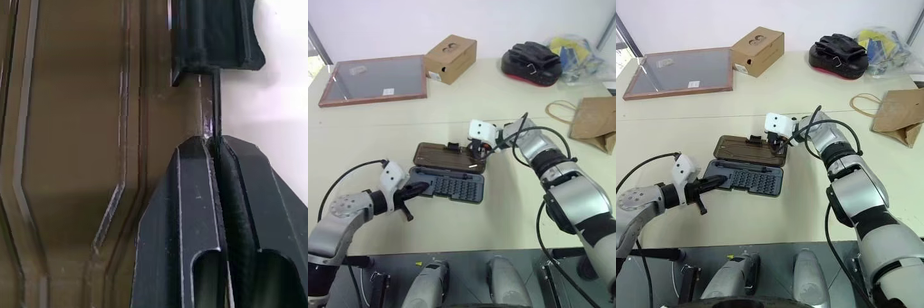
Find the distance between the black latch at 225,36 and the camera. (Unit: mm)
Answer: 107 mm
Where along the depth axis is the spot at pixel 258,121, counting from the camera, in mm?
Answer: 116 mm
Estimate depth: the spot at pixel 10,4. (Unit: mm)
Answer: 114 mm
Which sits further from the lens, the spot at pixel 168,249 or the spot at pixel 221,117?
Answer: the spot at pixel 221,117
